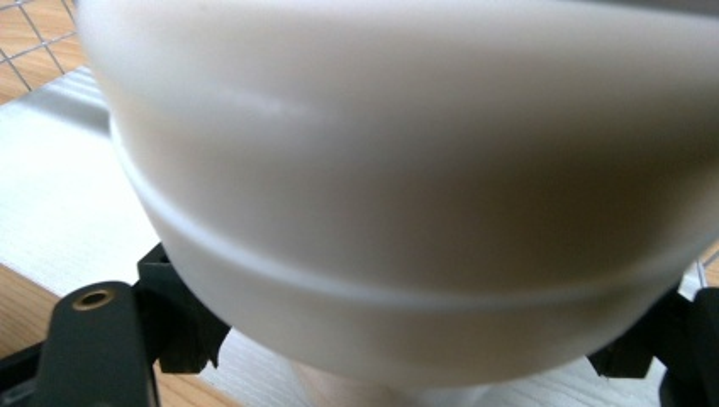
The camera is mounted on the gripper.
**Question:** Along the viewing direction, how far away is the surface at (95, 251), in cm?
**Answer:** Close to 16 cm.

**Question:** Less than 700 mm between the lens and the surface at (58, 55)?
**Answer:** Yes

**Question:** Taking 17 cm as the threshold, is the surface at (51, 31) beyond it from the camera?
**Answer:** Yes

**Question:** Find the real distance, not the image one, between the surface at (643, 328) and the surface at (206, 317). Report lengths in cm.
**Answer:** approx 9 cm

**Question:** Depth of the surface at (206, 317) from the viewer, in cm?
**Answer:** Maybe 8 cm.

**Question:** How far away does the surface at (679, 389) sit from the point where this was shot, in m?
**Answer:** The camera is 0.07 m from the surface at (679, 389).

